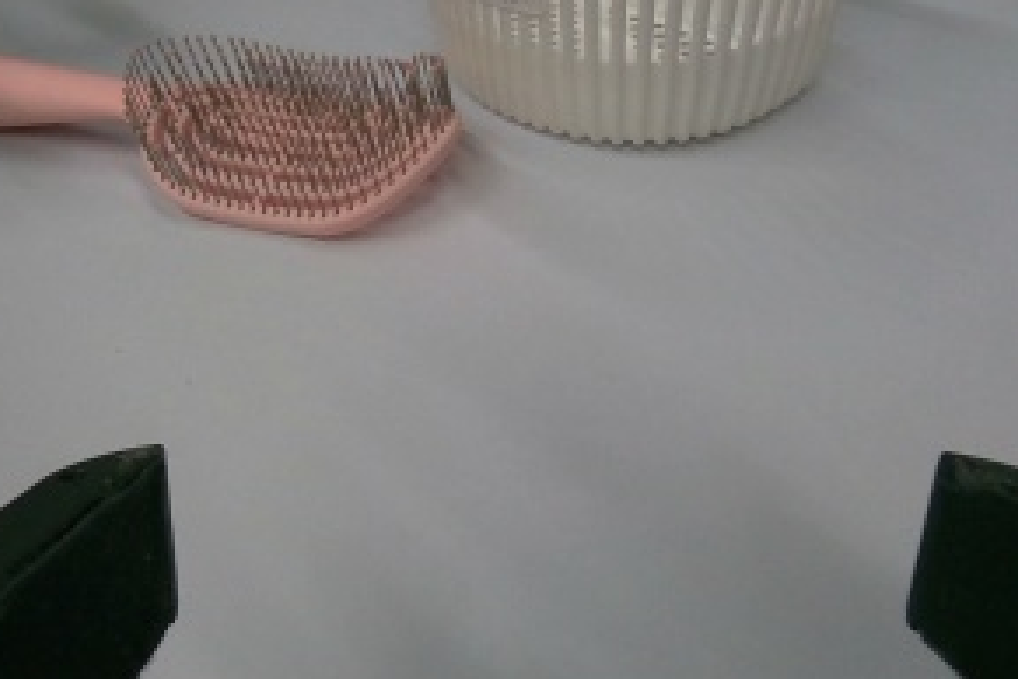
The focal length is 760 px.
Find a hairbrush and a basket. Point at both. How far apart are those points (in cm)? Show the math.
Hairbrush: at (292, 141), depth ≈ 26.1 cm
Basket: at (610, 68), depth ≈ 23.4 cm
Difference across the image ≈ 10.5 cm
Depth difference = 26.1 - 23.4 = 2.7 cm
Distance = sqrt(difference across the image^2 + depth difference^2) = sqrt(10.5^2 + 2.7^2) = 10.8 cm
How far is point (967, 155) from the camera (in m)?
0.235
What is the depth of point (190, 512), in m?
0.187
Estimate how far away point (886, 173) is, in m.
0.235
